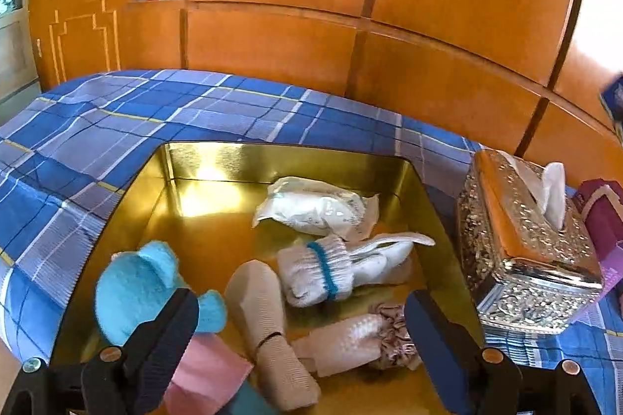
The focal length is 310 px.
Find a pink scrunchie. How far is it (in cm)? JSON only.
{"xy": [392, 337], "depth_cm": 18.2}
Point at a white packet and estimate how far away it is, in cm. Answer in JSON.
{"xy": [318, 208], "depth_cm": 26.7}
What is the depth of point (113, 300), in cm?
14.6
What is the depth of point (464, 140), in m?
0.507
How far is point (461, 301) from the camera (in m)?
0.197
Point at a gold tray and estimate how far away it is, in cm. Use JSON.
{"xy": [184, 169], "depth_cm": 32.5}
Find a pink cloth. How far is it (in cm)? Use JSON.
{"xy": [208, 377], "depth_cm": 14.5}
